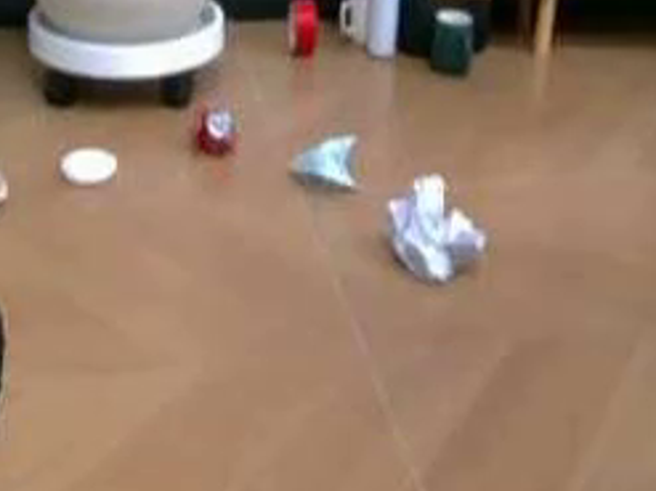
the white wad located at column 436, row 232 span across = 108 mm
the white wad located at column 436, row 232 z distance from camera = 1183 mm
